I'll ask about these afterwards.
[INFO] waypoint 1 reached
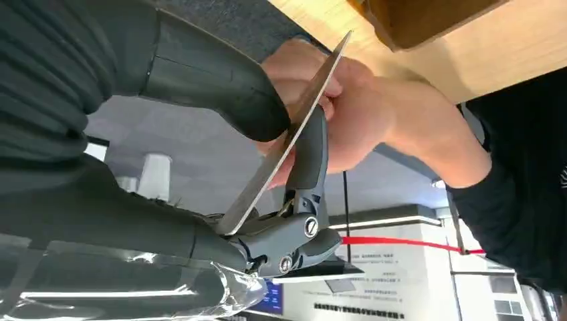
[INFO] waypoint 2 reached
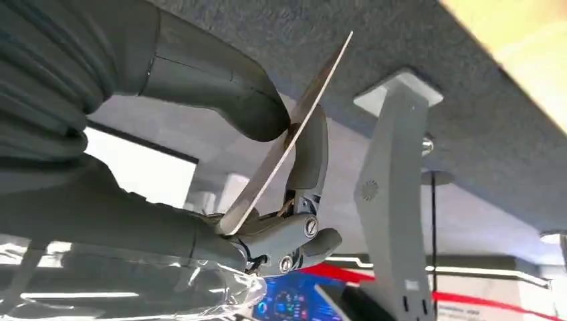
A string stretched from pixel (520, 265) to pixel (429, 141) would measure 4.00 metres.
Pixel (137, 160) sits 2.35 metres from the camera.
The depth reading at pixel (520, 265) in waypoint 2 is 4.25 metres.
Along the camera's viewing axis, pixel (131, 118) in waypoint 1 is 2.04 metres out.
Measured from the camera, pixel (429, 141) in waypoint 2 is 1.73 metres away.
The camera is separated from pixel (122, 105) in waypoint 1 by 1.89 metres.
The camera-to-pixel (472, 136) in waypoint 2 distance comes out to 1.63 metres.
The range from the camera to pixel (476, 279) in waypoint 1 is 4.82 metres.
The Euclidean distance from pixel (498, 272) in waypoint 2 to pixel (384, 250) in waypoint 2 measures 4.56 metres.
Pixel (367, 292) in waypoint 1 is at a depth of 5.22 metres.
